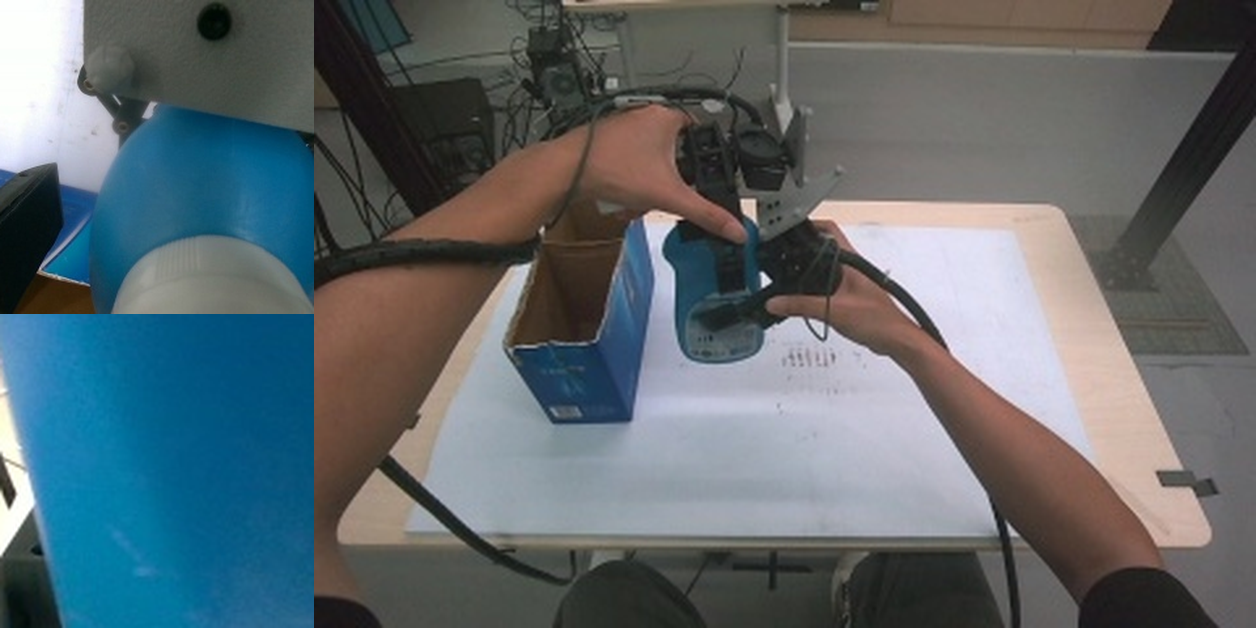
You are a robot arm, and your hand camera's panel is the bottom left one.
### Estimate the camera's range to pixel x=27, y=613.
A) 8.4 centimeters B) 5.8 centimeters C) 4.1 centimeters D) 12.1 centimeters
A)

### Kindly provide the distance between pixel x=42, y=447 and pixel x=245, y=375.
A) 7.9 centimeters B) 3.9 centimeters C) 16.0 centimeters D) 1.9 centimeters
D)

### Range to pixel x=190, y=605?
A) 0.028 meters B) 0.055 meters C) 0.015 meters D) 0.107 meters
B)

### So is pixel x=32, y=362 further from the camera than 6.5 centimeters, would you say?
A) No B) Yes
A)

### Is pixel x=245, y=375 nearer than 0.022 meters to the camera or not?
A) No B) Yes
A)

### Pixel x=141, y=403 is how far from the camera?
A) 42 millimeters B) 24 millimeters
A)

